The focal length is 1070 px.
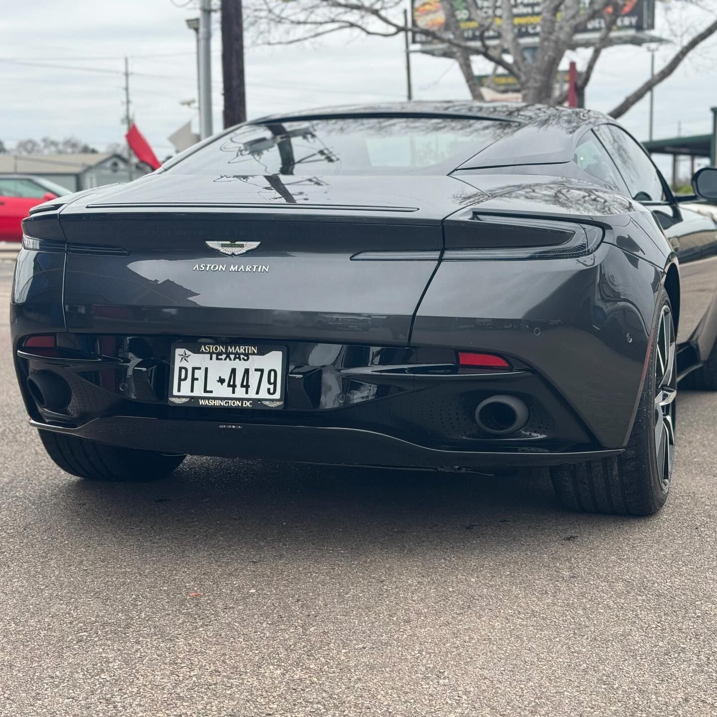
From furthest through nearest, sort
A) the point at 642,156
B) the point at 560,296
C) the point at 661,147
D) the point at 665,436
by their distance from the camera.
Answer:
the point at 661,147 → the point at 642,156 → the point at 665,436 → the point at 560,296

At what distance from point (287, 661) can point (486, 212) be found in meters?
1.27

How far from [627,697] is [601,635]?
0.33 metres

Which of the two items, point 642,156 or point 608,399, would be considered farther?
point 642,156

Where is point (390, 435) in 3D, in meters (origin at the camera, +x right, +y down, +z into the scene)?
(0.09, 0.21, 2.89)

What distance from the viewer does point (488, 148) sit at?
11.6 ft

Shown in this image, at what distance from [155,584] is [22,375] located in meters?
0.84

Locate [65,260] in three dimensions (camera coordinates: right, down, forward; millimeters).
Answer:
(-840, -281, 3064)

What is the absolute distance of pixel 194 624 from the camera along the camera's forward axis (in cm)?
257

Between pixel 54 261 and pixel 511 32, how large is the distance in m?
17.0

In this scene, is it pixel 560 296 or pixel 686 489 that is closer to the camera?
pixel 560 296

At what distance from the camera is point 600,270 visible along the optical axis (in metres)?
2.91

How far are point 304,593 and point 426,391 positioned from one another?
0.62 m

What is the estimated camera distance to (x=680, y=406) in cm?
550

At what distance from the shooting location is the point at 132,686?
7.34 feet

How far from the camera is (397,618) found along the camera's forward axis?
261 centimetres

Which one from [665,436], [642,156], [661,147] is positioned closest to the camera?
[665,436]

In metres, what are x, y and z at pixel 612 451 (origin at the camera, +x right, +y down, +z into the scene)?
(0.72, 0.27, 3.05)

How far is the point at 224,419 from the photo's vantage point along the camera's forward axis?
296 centimetres

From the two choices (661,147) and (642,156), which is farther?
(661,147)

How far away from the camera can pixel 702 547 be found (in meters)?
3.16

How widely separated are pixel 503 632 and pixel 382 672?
1.21 feet

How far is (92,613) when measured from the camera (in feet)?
8.68
